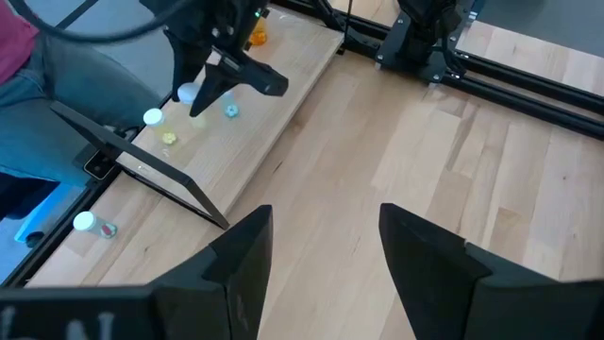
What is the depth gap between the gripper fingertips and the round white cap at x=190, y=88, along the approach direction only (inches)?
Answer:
About 10.6 in
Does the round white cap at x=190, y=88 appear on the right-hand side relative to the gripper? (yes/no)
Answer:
No
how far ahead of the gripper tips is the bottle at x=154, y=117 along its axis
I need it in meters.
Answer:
About 0.325 m
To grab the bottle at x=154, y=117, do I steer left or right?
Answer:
Left
